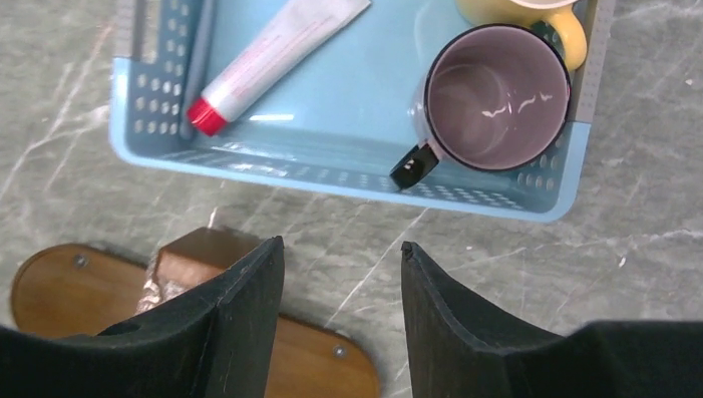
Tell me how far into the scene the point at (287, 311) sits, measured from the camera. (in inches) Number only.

14.7

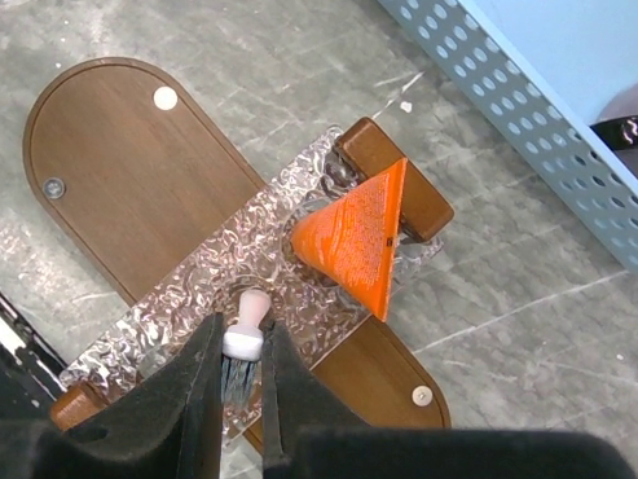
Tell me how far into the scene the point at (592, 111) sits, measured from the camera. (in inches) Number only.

14.0

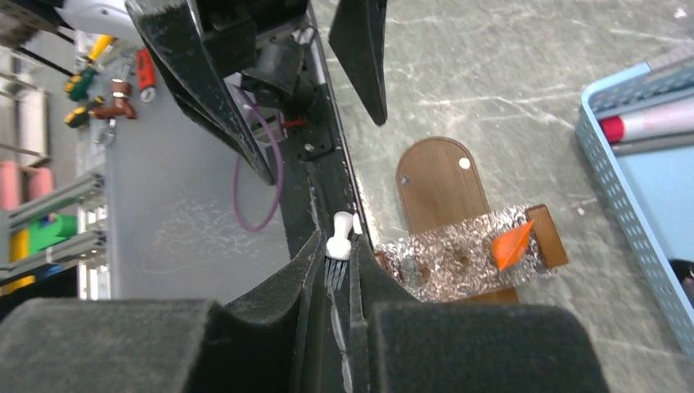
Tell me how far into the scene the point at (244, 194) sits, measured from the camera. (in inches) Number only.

22.8

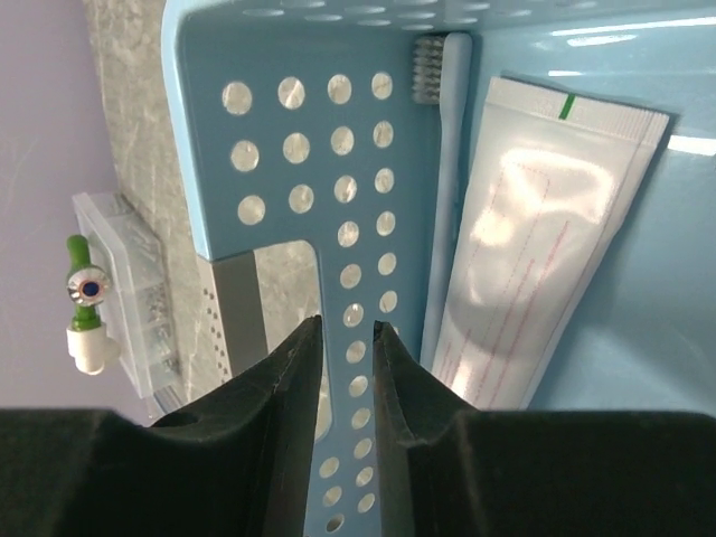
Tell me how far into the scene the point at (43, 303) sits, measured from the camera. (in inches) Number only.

23.6

